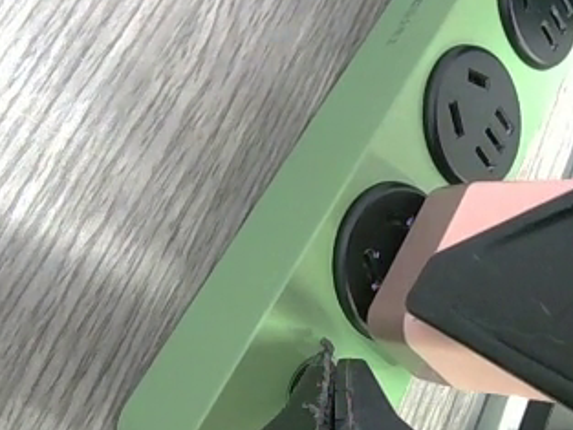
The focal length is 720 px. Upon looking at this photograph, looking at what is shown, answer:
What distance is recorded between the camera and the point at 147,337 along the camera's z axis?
0.158 m

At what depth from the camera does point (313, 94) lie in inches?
7.36

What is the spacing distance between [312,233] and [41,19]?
0.219 ft

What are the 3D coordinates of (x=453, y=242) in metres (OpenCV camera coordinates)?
(0.034, 0.006, 0.145)

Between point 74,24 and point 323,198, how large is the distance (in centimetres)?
6.1

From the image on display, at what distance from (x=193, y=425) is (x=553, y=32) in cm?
14.3

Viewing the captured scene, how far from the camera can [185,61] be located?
0.165m

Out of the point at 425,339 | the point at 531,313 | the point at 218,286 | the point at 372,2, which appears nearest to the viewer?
the point at 531,313

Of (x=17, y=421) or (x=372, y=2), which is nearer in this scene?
(x=17, y=421)

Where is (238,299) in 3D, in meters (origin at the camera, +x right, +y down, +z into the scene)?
(-0.010, 0.018, 0.153)

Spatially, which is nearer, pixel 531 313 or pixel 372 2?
pixel 531 313

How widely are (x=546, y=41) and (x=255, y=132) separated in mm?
86

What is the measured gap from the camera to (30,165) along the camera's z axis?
5.67 inches

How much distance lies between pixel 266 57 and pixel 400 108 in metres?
0.035

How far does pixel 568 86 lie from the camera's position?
25.8cm

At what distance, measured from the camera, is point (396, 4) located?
198 millimetres

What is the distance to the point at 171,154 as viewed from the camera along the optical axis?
0.163 metres

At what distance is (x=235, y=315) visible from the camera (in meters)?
0.150

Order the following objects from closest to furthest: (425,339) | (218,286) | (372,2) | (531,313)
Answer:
(531,313) → (425,339) → (218,286) → (372,2)

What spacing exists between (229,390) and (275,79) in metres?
0.079

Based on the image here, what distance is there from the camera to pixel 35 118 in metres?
0.145

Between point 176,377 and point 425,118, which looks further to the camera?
point 425,118

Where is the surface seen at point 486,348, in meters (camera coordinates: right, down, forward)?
(0.033, 0.022, 0.116)
